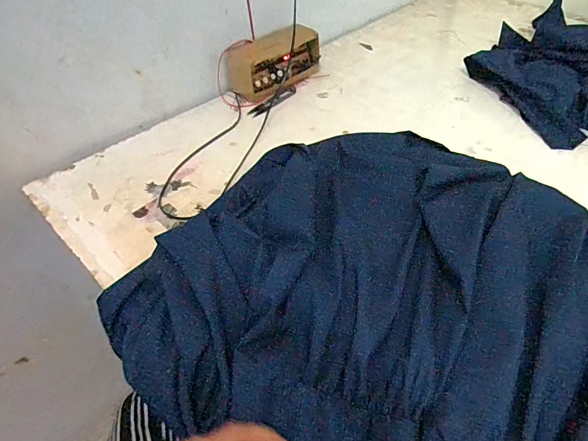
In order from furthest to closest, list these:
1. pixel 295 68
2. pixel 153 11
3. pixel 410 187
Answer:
1. pixel 295 68
2. pixel 153 11
3. pixel 410 187

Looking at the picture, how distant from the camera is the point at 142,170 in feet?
1.931

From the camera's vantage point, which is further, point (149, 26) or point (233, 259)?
point (149, 26)

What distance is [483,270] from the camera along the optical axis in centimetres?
38.6

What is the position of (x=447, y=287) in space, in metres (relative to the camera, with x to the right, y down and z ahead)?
(0.168, 0.073, 0.387)

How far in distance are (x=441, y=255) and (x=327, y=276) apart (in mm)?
135

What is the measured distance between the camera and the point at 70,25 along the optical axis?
0.516 meters

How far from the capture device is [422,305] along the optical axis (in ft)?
1.259

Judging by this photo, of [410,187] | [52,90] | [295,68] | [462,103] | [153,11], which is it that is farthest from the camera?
[295,68]

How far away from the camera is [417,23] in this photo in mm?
908

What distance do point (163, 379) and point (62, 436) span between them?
0.818 meters

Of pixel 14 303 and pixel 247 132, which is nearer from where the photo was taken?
pixel 247 132

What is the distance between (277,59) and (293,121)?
0.475 ft

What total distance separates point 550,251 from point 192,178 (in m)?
0.483

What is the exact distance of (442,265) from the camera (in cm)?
40.6

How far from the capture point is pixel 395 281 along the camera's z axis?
408 millimetres

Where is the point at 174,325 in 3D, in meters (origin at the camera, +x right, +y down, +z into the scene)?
(-0.116, 0.104, 0.384)

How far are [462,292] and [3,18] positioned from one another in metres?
0.587

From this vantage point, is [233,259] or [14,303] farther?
[14,303]

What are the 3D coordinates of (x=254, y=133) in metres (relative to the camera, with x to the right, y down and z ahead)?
(-0.064, -0.146, 0.636)

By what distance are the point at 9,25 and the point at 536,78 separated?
0.800 meters

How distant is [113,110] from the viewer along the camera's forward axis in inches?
24.99

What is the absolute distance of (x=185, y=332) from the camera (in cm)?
37.8
